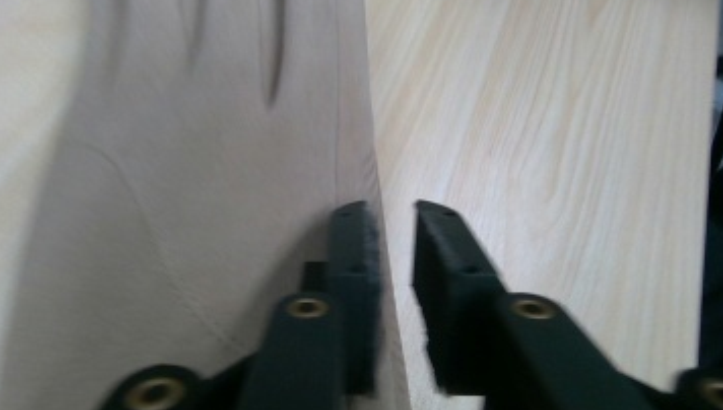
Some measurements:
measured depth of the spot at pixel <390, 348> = 0.122 metres
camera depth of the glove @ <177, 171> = 0.120 metres
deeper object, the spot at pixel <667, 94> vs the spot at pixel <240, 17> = the spot at pixel <667, 94>
